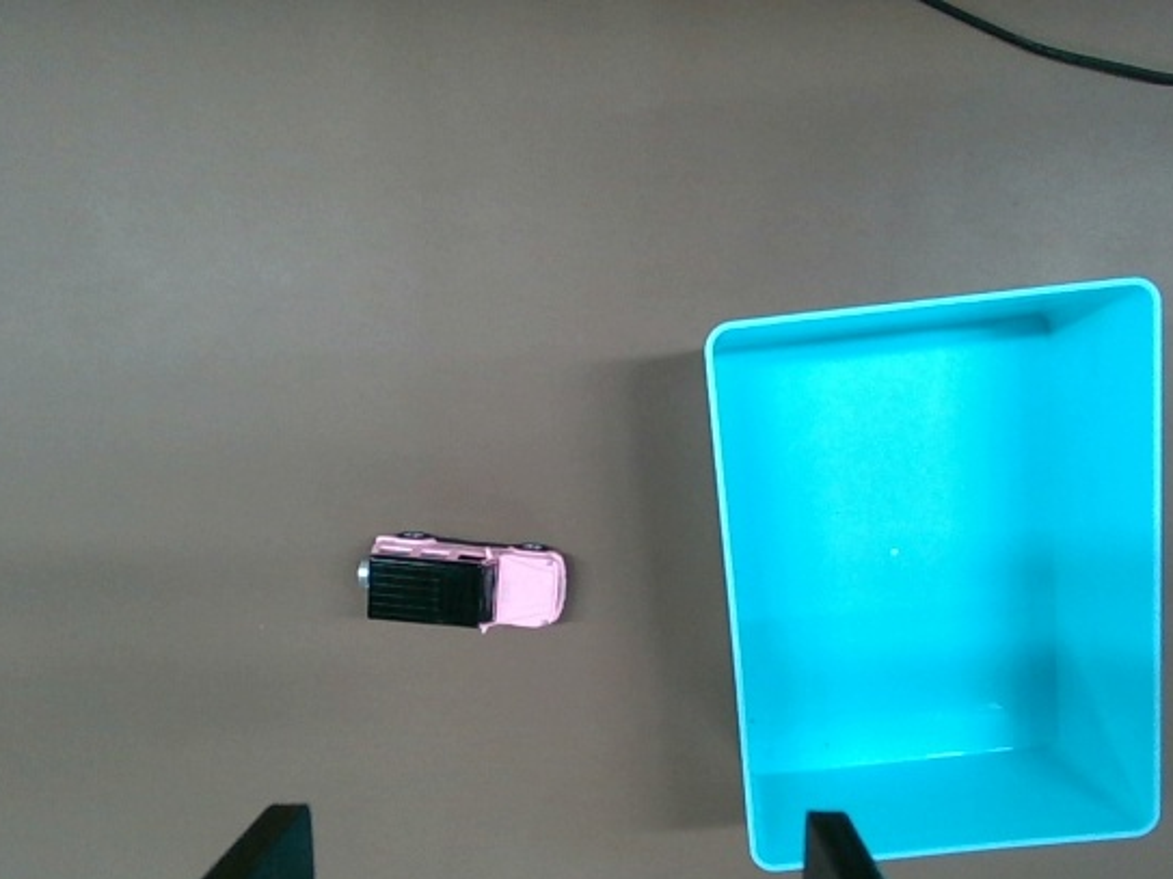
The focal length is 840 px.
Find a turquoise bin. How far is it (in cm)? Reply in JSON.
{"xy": [940, 465], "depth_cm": 54.7}
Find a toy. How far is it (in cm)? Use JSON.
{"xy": [422, 577], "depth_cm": 51.7}
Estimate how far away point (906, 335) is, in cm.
53.4
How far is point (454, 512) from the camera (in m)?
0.558
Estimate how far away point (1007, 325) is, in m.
0.531
